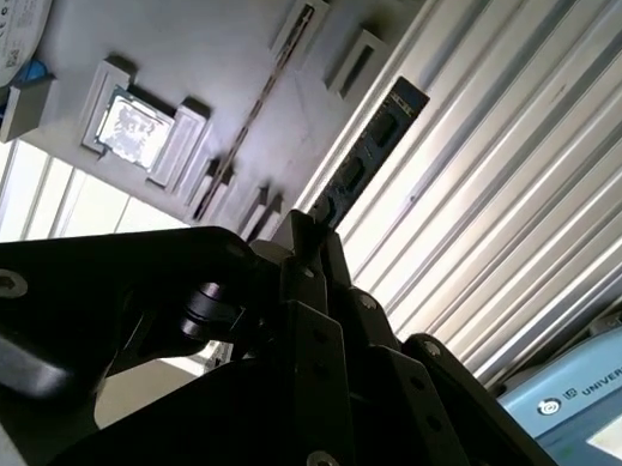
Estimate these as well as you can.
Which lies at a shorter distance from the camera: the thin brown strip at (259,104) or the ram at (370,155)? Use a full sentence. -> Of the ram at (370,155) and the thin brown strip at (259,104), the one nearer the lens is the ram.
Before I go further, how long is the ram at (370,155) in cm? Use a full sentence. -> From one end to the other, the ram at (370,155) is roughly 4.8 centimeters.
